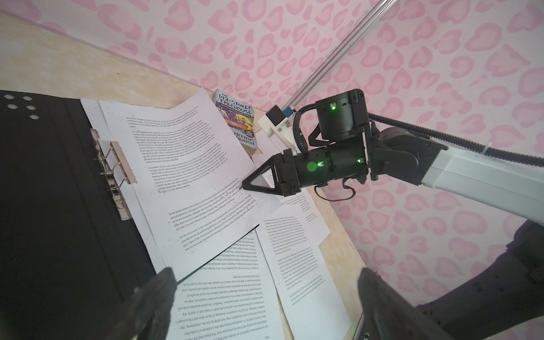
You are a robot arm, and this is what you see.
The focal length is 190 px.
Along where the gripper points, the separation between its tips and the sheet at (314, 308) is 17.1 cm.
For alignment with the sheet at (314, 308), the direction of travel is right.
In the eye-in-hand camera, the up/down gap between the gripper's aim and the sheet at (314, 308) is 33.2 cm down.
